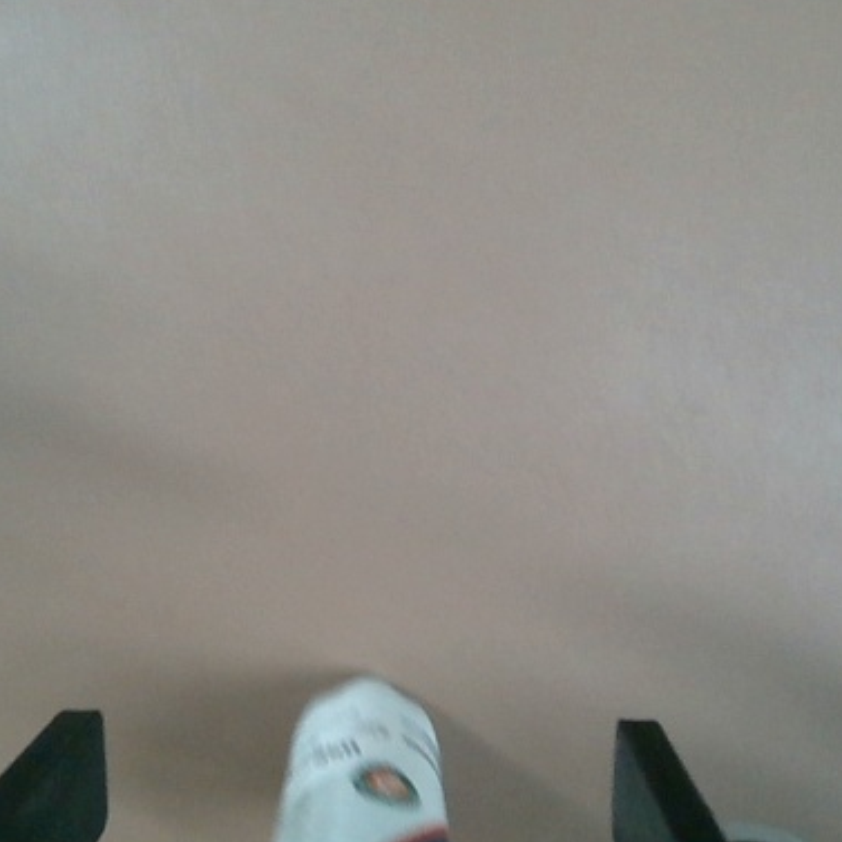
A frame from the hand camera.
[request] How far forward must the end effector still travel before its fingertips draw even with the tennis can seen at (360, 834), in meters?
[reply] 0.148 meters
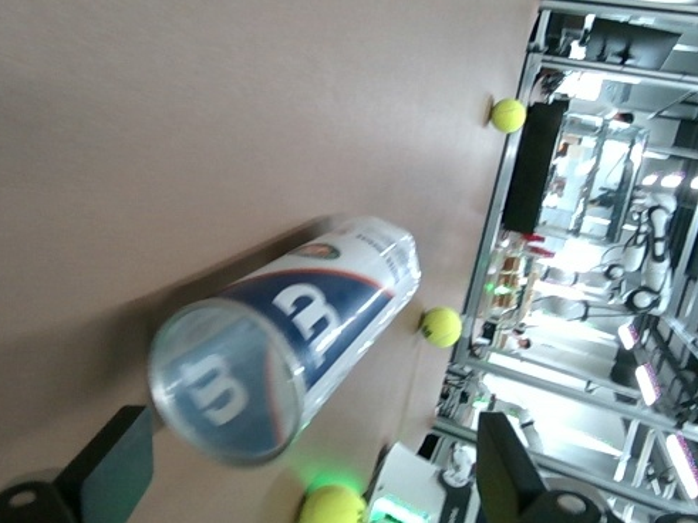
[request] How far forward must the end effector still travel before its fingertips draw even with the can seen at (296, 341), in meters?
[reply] 0.074 meters
